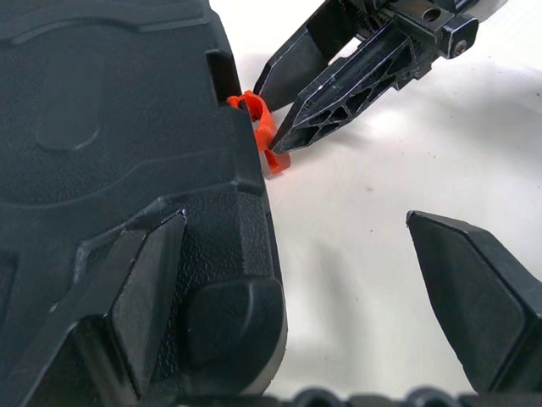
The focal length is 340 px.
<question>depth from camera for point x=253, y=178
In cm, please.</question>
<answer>10.9</answer>
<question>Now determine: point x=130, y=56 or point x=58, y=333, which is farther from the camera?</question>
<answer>point x=130, y=56</answer>
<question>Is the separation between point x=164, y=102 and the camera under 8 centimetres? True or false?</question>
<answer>false</answer>
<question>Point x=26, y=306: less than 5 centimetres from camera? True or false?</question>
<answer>false</answer>
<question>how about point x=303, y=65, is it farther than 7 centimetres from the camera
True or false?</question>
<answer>true</answer>
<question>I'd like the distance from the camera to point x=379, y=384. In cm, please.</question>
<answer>12.4</answer>
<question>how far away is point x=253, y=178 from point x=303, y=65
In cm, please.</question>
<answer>9.4</answer>
